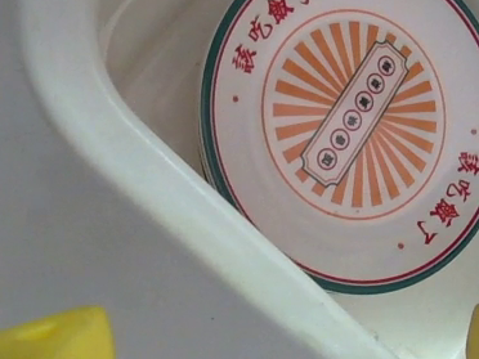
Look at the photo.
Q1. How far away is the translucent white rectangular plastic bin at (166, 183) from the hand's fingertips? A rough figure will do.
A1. 0.04 metres

